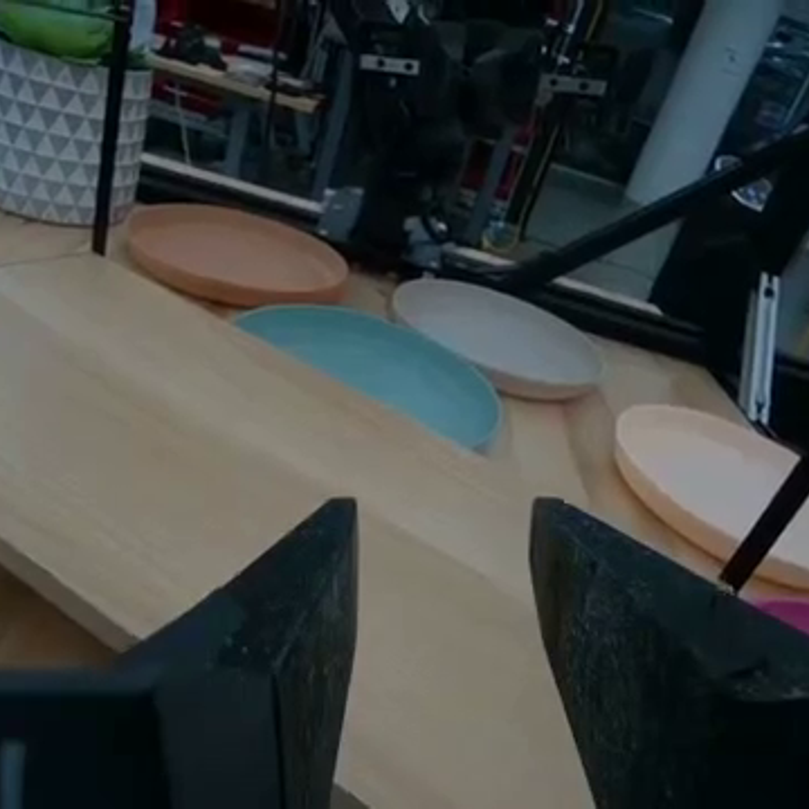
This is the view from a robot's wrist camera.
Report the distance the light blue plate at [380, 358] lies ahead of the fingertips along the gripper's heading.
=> 42.2 centimetres
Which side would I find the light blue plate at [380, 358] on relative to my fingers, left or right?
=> left
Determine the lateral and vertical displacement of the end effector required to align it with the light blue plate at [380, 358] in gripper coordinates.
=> left: 1.9 centimetres, then down: 9.0 centimetres
